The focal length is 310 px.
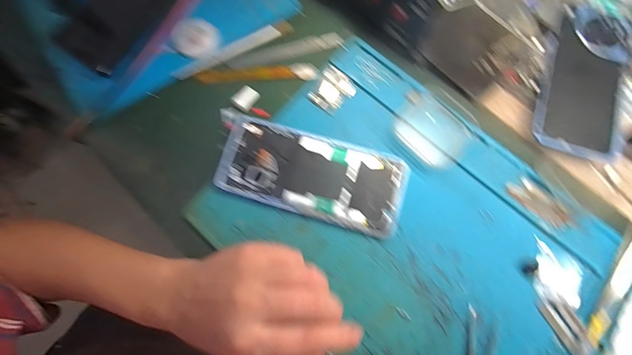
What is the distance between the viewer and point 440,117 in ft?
0.98

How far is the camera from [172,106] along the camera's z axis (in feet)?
1.02

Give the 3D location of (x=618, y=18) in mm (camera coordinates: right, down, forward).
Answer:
(311, -164, 318)

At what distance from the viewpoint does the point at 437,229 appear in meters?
0.28

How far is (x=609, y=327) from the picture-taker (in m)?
0.25

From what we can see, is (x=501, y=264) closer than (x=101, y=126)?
Yes

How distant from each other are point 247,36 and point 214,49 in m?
0.04

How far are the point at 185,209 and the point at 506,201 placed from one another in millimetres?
294

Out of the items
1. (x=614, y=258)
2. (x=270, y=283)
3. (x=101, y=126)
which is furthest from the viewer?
(x=101, y=126)

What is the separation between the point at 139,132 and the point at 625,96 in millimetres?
483

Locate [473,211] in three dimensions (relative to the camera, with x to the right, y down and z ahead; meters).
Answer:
(0.143, 0.031, 0.281)

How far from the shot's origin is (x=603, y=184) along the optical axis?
0.28 meters

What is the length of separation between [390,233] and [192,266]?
16.8cm

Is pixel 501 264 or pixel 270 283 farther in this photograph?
pixel 501 264

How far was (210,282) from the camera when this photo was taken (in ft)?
0.73

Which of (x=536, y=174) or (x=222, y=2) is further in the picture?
(x=222, y=2)

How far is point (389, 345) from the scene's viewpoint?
0.847 feet

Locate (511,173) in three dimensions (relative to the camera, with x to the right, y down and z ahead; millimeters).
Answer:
(183, -4, 290)

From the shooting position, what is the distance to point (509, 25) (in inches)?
8.91

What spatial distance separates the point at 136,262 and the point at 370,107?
25.0 cm

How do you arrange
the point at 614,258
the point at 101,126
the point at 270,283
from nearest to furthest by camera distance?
1. the point at 270,283
2. the point at 614,258
3. the point at 101,126

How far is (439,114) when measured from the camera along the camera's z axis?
29.9cm

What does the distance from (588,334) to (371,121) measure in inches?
9.97
